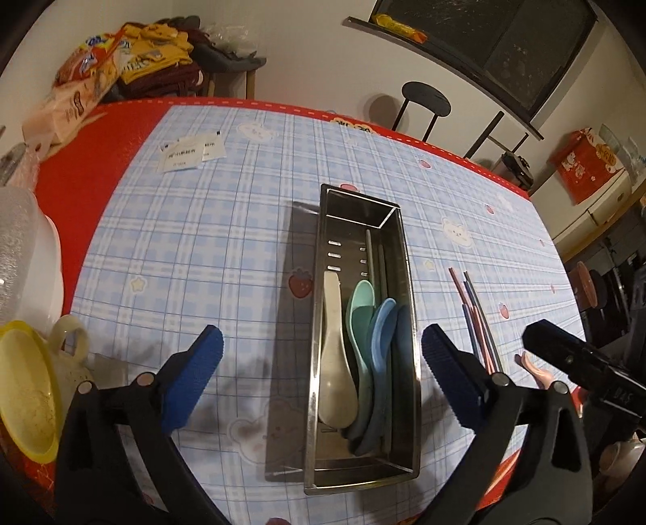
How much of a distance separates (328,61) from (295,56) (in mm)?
152

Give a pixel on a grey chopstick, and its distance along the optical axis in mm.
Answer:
(370, 258), 277 mm

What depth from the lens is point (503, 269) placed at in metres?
0.363

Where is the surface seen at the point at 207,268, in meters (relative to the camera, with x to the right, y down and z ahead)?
(-0.109, 0.009, 0.217)

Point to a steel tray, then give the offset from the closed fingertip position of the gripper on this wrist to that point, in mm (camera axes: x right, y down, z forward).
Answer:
[397, 262], offset (77, -31, 118)

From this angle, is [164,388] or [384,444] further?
[384,444]

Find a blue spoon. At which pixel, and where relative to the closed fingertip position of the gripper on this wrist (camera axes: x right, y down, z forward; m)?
(382, 335), offset (0.052, 0.032, 0.076)

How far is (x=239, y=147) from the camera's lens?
0.312 m

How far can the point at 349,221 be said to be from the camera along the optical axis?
29.8cm

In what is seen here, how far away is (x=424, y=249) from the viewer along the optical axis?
0.316 meters

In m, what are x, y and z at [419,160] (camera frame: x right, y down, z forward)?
(0.191, -0.196, 0.442)

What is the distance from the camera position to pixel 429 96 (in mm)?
852

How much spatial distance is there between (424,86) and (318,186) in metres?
0.948

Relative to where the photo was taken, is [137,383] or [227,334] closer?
[137,383]

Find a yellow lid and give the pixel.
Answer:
(24, 388)

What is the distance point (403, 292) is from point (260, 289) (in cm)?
13.5

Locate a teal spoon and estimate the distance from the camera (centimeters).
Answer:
(359,311), 21.5 centimeters

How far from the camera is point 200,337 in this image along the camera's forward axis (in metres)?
0.093

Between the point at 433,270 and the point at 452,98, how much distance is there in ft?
4.150

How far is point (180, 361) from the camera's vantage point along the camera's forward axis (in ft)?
0.247

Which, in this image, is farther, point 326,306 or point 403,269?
point 403,269

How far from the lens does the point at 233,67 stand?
60.8 cm

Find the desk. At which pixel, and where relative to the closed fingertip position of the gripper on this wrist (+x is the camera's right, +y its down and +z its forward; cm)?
(194, 226), offset (-13.4, -6.9, 10.3)
